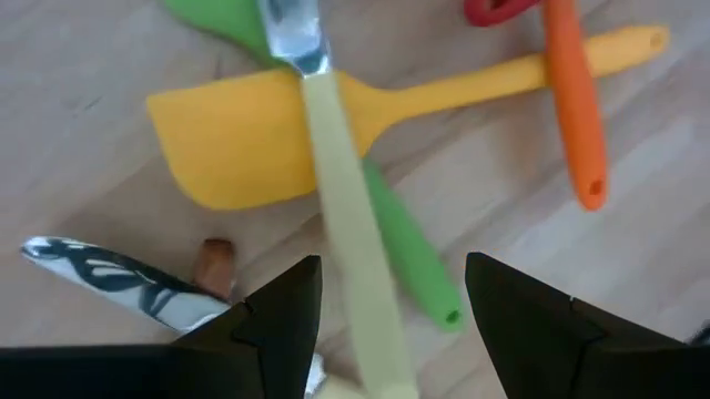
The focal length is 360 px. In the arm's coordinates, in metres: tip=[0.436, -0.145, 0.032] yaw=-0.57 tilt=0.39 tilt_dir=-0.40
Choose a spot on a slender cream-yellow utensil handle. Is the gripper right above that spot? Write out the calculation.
Slender cream-yellow utensil handle: pixel (351, 225)
Spot straight below the gripper: (390, 266)
Offset right in the picture ≈ -0.014 m
Offset up in the picture ≈ 0.016 m
Picture right, in the arm's axes = (cos(yaw), sin(yaw)) = (cos(-0.57), sin(-0.57)) = (0.842, -0.540)
Picture up, in the arm's axes = (-sin(yaw), cos(yaw)) = (0.540, 0.842)
Move = offset right × picture right + offset up × picture up = -0.014 × (0.842, -0.540) + 0.016 × (0.540, 0.842) = (-0.003, 0.021) m
Goal = tip + move = (0.436, -0.145) + (-0.003, 0.021) = (0.433, -0.124) m
Length of the move = √((-0.003)² + 0.021²) = 0.021 m
Lined up (within 0.02 m)? 0.021 ≥ 0.02, so no
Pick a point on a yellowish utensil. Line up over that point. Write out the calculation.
Yellowish utensil: pixel (230, 122)
Spot straight below the gripper: (390, 266)
Offset right in the picture ≈ -0.041 m
Offset up in the picture ≈ 0.043 m
Picture right, in the arm's axes = (cos(yaw), sin(yaw)) = (cos(-0.57), sin(-0.57)) = (0.842, -0.540)
Picture up, in the arm's axes = (-sin(yaw), cos(yaw)) = (0.540, 0.842)
Move = offset right × picture right + offset up × picture up = -0.041 × (0.842, -0.540) + 0.043 × (0.540, 0.842) = (-0.011, 0.058) m
Goal = tip + move = (0.436, -0.145) + (-0.011, 0.058) = (0.425, -0.087) m
Length of the move = √((-0.011)² + 0.058²) = 0.059 m
Already lined up (within 0.02 m)? 0.059 ≥ 0.02, so no
